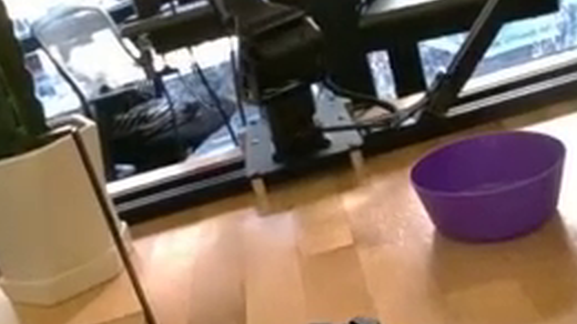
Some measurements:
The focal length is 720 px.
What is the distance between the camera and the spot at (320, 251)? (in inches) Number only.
23.7
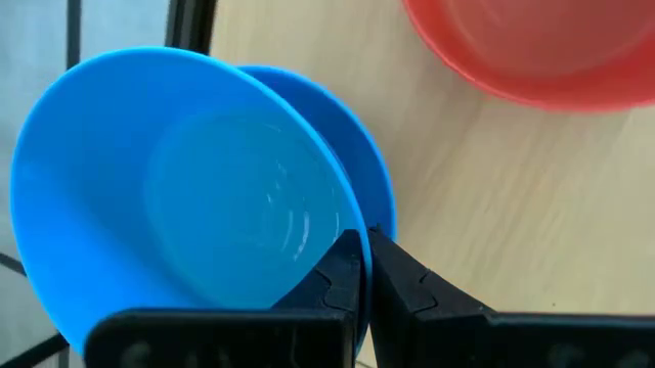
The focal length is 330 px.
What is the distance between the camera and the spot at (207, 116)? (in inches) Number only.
4.8
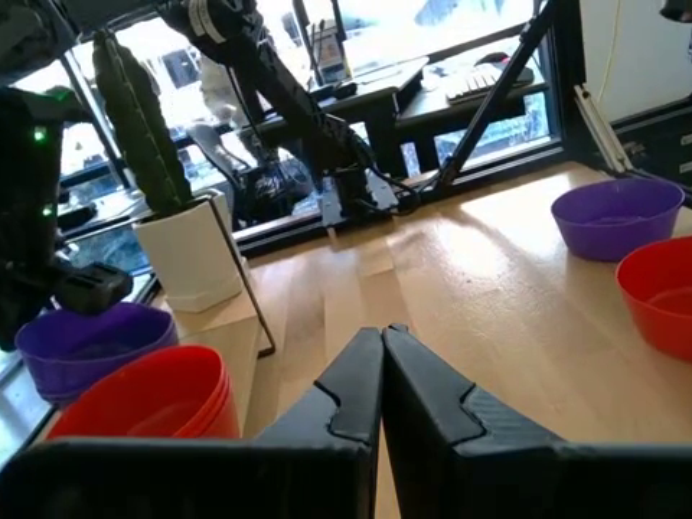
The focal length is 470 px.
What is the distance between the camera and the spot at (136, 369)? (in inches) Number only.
13.3
